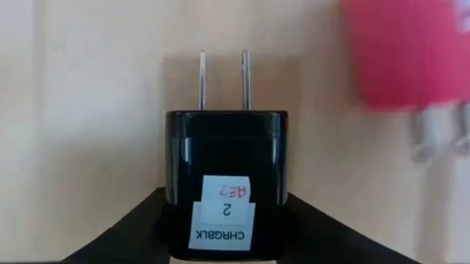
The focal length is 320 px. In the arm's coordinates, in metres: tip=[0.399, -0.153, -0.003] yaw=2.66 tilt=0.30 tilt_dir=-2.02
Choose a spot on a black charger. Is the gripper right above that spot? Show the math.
Black charger: pixel (224, 183)
Spot straight below the gripper: (224, 204)
Gap right in the picture ≈ -0.002 m
Gap up in the picture ≈ 0.011 m
Picture right, in the arm's axes = (cos(yaw), sin(yaw)) = (cos(2.66), sin(2.66)) = (-0.886, 0.463)
Picture up, in the arm's axes = (-sin(yaw), cos(yaw)) = (-0.463, -0.886)
Move = gap right · picture right + gap up · picture up = -0.002 · (-0.886, 0.463) + 0.011 · (-0.463, -0.886) = (-0.003, -0.011) m
New position = tip + move = (0.399, -0.153) + (-0.003, -0.011) = (0.396, -0.164) m
Distance to move = √((-0.003)² + (-0.011)²) = 0.011 m
Lined up (within 0.02 m)? 0.011 < 0.02, so yes
